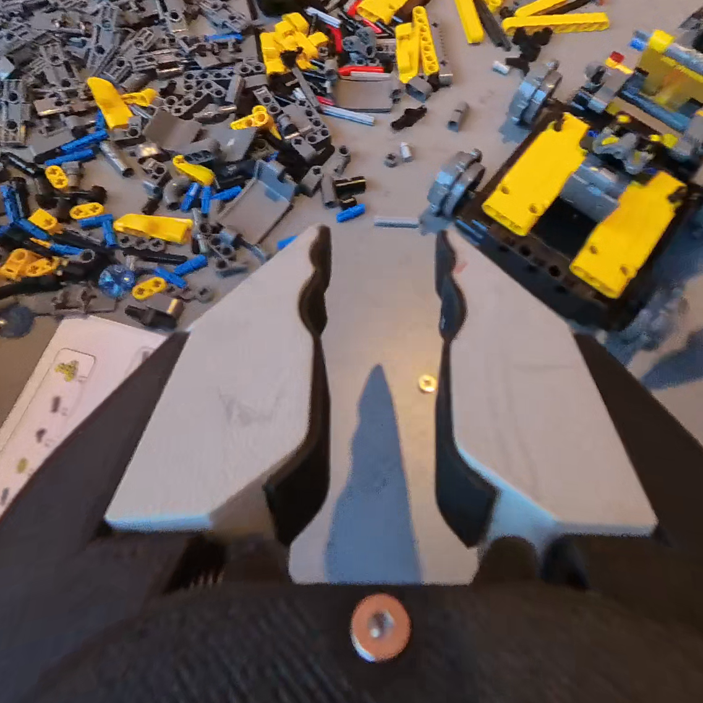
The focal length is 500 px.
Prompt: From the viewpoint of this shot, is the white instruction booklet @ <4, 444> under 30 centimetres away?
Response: yes

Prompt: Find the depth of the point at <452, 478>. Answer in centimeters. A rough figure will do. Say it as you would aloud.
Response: eight centimetres

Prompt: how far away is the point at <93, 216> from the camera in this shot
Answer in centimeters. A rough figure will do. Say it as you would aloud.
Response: twenty-six centimetres

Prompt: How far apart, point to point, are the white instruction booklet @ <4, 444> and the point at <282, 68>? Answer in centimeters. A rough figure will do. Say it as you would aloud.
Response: twenty-four centimetres

